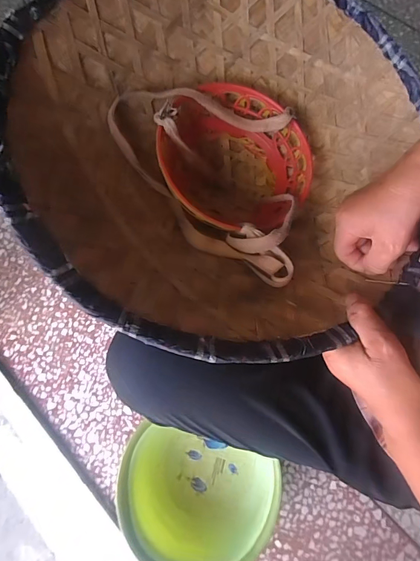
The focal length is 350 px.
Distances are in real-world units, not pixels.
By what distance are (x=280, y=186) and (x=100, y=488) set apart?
659mm

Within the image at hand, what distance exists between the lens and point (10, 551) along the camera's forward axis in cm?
80.3

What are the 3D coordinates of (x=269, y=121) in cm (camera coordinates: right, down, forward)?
(7.1, -19.2, 39.0)

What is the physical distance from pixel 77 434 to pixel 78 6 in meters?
0.74

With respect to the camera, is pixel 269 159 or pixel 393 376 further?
pixel 269 159

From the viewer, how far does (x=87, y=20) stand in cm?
32.2

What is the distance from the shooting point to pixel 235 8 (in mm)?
365

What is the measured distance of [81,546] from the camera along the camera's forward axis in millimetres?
763

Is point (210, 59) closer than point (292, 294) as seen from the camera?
No

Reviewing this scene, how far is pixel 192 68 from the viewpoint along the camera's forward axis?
392 mm

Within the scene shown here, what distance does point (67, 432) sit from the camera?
0.80 metres

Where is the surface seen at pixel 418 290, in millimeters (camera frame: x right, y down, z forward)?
(196, 8, 309)

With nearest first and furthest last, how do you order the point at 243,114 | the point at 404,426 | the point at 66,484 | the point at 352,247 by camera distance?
1. the point at 404,426
2. the point at 352,247
3. the point at 243,114
4. the point at 66,484

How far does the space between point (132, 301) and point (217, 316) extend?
72 millimetres

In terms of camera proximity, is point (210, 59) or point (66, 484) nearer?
point (210, 59)

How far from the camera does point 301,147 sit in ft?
1.30

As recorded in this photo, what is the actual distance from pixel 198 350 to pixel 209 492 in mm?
549

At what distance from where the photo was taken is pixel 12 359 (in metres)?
0.85

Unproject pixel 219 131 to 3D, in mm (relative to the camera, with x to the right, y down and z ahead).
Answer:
(14, -195, 434)

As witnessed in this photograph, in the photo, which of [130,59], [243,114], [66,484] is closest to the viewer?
[130,59]

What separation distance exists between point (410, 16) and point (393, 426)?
1.10m

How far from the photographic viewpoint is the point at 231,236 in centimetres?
35.6

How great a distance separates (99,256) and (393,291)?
26.6 cm
